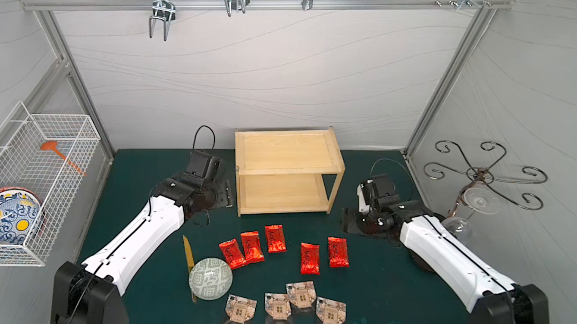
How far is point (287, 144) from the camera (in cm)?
96.8
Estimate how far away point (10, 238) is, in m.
0.62
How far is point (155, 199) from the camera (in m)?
0.57
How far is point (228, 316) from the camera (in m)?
0.84
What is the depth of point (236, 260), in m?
0.92
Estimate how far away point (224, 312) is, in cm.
85.0
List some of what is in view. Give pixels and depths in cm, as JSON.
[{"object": "green patterned round bowl", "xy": [211, 278], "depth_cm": 90.2}, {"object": "white wire basket", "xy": [12, 208], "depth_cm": 63.6}, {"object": "blue yellow patterned plate", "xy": [9, 215], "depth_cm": 63.2}]
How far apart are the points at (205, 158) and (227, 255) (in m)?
0.39
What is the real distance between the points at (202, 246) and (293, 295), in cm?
30.6
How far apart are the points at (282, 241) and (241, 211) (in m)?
0.17
